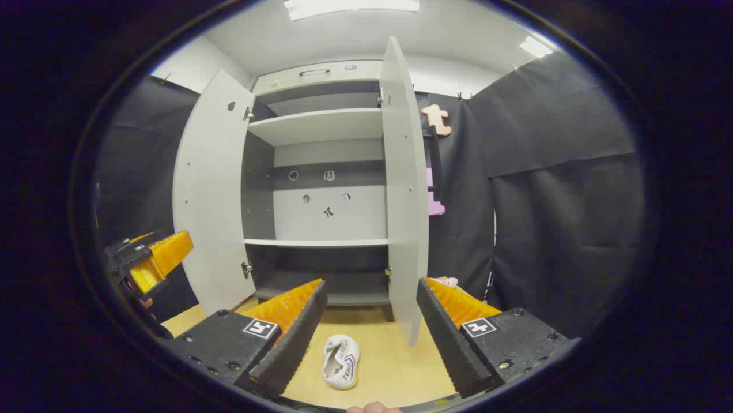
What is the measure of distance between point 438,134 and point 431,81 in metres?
0.665

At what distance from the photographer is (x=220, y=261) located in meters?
0.353

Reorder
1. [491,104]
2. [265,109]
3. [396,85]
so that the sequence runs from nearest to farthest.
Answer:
[396,85] < [265,109] < [491,104]

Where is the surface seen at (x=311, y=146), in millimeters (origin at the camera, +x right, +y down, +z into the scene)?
(-250, -309, 772)

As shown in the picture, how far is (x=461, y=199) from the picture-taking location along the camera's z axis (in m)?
1.004

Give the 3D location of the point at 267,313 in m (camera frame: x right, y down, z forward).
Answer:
(-0.060, 0.073, 0.081)

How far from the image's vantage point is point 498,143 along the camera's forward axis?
2.721 feet

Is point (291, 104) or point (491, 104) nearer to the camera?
point (291, 104)

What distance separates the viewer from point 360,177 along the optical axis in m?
0.774

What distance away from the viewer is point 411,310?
25.5 centimetres

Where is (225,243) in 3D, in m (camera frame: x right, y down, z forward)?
(-0.390, 0.111, 0.386)

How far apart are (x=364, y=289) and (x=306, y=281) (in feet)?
0.716

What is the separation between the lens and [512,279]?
0.740 m

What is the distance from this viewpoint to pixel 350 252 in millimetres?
737

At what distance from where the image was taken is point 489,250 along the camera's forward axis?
3.114 feet

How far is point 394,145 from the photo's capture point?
0.373 metres

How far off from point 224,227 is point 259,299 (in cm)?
29.3

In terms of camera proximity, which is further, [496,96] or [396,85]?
[496,96]

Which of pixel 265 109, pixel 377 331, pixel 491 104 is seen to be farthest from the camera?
pixel 491 104

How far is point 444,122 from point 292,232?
3.978 ft

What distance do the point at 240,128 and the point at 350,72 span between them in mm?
441

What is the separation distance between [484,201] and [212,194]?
129.0 centimetres

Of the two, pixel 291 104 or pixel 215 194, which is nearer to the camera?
pixel 215 194
